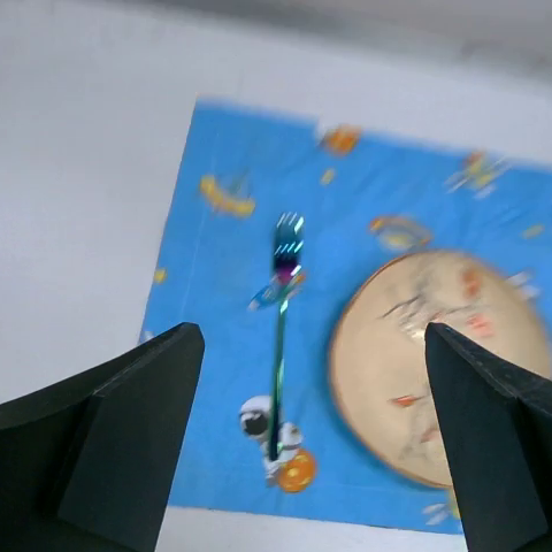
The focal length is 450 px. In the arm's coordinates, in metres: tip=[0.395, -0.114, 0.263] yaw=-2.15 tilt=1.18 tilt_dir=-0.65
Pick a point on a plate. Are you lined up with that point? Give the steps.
Plate: pixel (378, 382)
Spot straight below the gripper: (276, 381)
Offset right in the image ≈ 0.086 m
Offset up in the image ≈ -0.001 m
Image right, in the arm's axes = (cos(yaw), sin(yaw)) = (cos(-2.15), sin(-2.15)) = (-0.547, -0.837)
Image up, in the arm's axes = (-sin(yaw), cos(yaw)) = (0.837, -0.547)
Move = offset right × image right + offset up × image up = 0.086 × (-0.547, -0.837) + (-0.001) × (0.837, -0.547) = (-0.048, -0.071) m
Target = tip + move = (0.395, -0.114) + (-0.048, -0.071) = (0.347, -0.185) m
Length of the move = √((-0.048)² + (-0.071)²) = 0.086 m
Lined up (within 0.02 m)? 0.086 ≥ 0.02, so no
